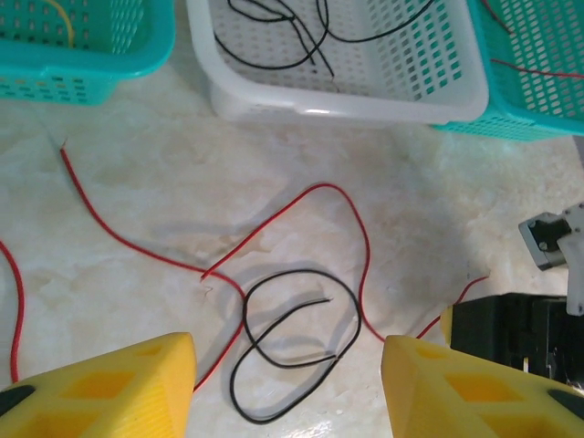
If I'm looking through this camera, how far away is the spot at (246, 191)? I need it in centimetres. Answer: 31.6 centimetres
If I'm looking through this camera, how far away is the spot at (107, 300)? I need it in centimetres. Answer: 25.2 centimetres
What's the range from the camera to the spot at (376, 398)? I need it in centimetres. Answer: 32.5 centimetres
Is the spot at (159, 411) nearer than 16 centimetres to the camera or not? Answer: Yes
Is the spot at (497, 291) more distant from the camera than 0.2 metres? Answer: Yes
